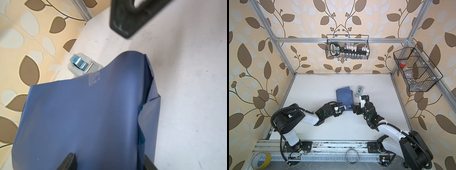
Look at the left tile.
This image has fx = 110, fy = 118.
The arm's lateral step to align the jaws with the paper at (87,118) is 2.2 centimetres to the left.
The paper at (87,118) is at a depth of 11.6 centimetres.
